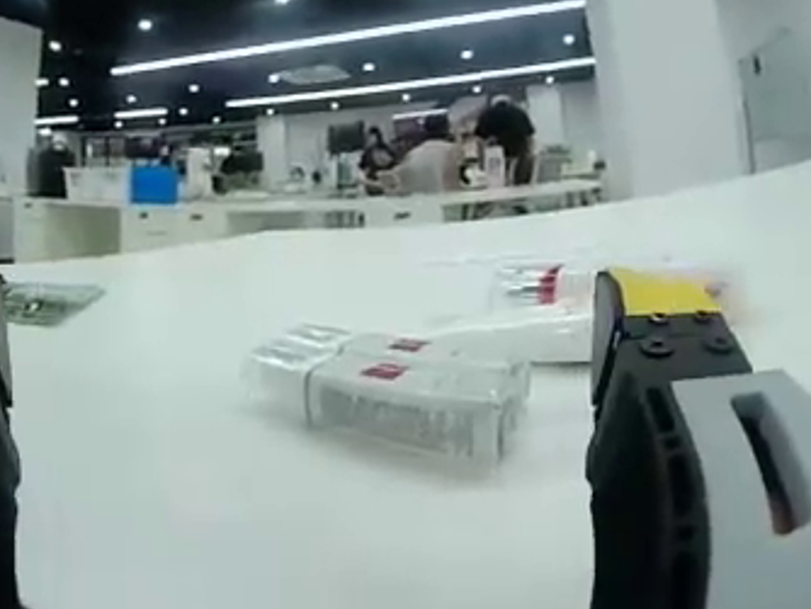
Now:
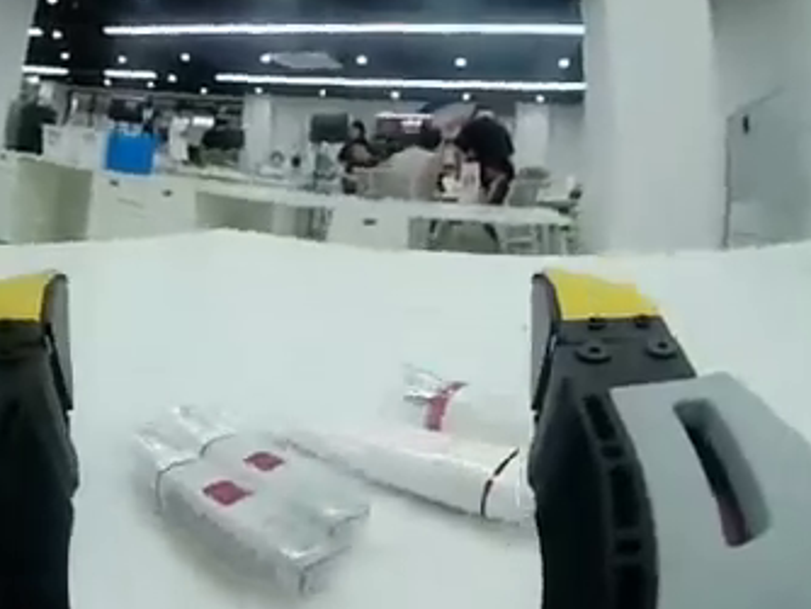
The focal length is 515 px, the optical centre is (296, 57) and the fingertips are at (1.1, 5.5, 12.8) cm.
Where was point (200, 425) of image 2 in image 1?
[323, 338]
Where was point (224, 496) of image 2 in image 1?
[387, 373]
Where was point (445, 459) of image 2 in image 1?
[580, 317]
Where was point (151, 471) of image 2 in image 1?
[292, 383]
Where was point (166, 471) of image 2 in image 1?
[313, 372]
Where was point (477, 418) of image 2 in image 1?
[585, 291]
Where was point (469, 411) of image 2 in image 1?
[577, 279]
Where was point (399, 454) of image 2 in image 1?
[529, 325]
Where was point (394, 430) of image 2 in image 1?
[510, 315]
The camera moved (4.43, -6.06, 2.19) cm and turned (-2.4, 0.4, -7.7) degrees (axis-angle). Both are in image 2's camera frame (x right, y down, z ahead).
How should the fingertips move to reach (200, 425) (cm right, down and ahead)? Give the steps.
Same point in image 1: (323, 338)
Lens distortion: too large to triangulate
Depth: about 21.3 cm
Right of the camera: about -5.0 cm
Down from the camera: about 19.1 cm
From the fingertips = (right, down, depth) - fingertips = (-5.0, 19.1, 21.3) - (1.1, 5.5, 12.8) = (-6.1, 13.6, 8.5) cm
Would the fingertips close on that exact spot? no
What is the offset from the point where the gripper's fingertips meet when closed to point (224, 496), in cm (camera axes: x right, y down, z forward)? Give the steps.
Same point in image 1: (387, 373)
Lens distortion: too large to triangulate
Depth: about 15.3 cm
Right of the camera: about -3.0 cm
Down from the camera: about 18.2 cm
From the fingertips = (right, down, depth) - fingertips = (-3.0, 18.2, 15.3) - (1.1, 5.5, 12.8) = (-4.1, 12.7, 2.5) cm
Would the fingertips close on that exact spot? no
